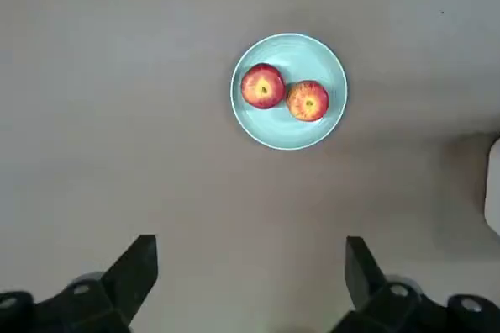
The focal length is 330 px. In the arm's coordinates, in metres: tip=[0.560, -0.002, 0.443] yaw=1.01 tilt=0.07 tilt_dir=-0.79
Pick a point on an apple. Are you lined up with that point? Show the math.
Apple: pixel (262, 84)
Going straight down, the gripper lands at: (273, 117)
Offset right in the image ≈ -0.015 m
Offset up in the image ≈ 0.061 m
Image right, in the arm's axes = (cos(yaw), sin(yaw)) = (cos(1.01), sin(1.01)) = (0.532, 0.847)
Image up, in the arm's axes = (-sin(yaw), cos(yaw)) = (-0.847, 0.532)
Move = offset right × image right + offset up × image up = -0.015 × (0.532, 0.847) + 0.061 × (-0.847, 0.532) = (-0.060, 0.020) m
Target = tip + move = (0.560, -0.002) + (-0.060, 0.020) = (0.500, 0.018) m
Length of the move = √((-0.060)² + 0.020²) = 0.063 m
Lined up (within 0.02 m)? 0.063 ≥ 0.02, so no
